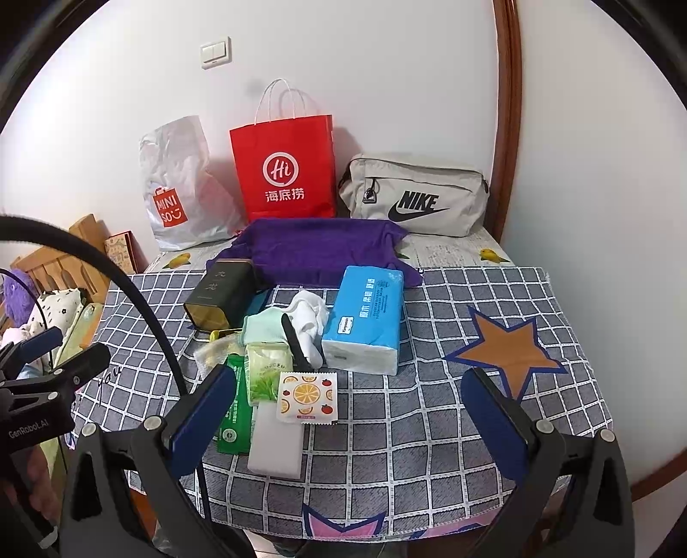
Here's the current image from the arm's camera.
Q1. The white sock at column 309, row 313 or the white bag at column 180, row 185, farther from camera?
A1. The white bag

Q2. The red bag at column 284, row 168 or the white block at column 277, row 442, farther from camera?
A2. The red bag

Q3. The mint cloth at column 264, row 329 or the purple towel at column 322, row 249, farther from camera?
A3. The purple towel

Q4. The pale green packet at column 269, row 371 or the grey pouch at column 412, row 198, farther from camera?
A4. The grey pouch

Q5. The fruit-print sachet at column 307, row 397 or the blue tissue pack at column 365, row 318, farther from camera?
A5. The blue tissue pack

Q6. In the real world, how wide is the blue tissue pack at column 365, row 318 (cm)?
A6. 8.5 cm

